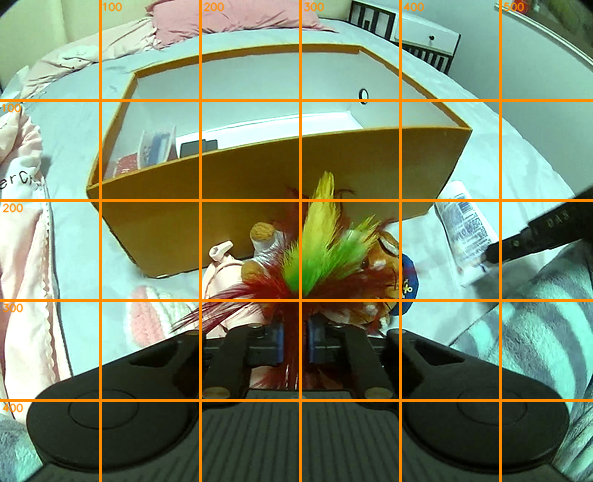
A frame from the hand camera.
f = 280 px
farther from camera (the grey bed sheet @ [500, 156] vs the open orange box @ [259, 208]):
The grey bed sheet.
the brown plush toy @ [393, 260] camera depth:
7.1 in.
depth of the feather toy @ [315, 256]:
5.5 in.
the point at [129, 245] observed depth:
7.2 in.
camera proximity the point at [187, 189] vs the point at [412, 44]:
The point at [187, 189].
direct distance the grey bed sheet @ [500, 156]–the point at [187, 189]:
20.9 in.
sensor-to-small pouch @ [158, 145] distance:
7.0 in.
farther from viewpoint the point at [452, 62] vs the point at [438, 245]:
The point at [452, 62].
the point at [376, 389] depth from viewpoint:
2.4 in.
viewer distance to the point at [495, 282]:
9.4 in.
